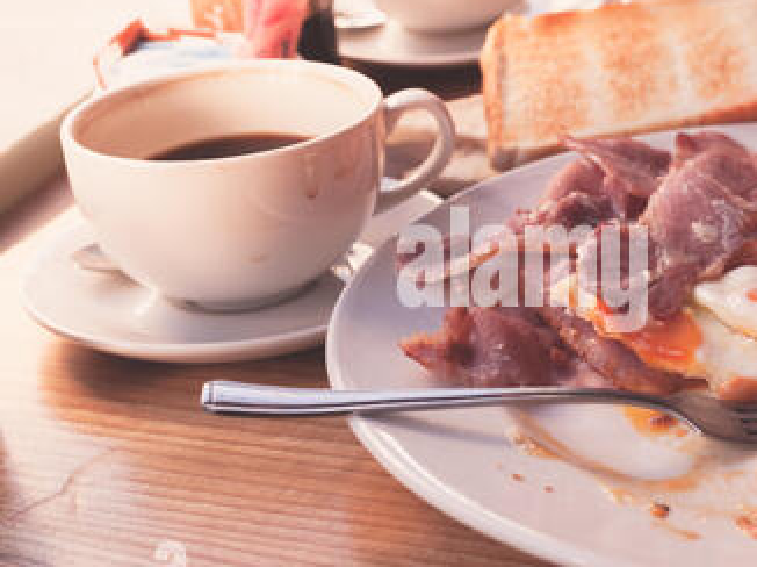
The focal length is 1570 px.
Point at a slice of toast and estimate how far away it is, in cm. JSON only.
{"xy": [637, 73], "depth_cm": 63.8}
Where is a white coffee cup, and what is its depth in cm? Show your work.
Position in the image: (247, 191)
Endpoints: (80, 201), (451, 140)
Size in pixels = √((451 − 80)² + (201 − 140)²) = 376 px
True size ≈ 11.4 cm
Depth = focal length × true size / size in pixels = 1570 × 11.4 / 376 = 47.6 cm
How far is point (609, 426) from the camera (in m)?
0.432
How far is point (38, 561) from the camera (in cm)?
40.9
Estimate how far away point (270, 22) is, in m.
0.603
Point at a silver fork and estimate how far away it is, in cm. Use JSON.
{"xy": [674, 407], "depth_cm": 42.2}
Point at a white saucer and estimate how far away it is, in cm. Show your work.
Position in the image: (175, 324)
Endpoints: (31, 314), (435, 203)
Size in pixels = √((435 − 31)² + (314 − 203)²) = 419 px
True size ≈ 13.0 cm
Depth = focal length × true size / size in pixels = 1570 × 13.0 / 419 = 48.7 cm
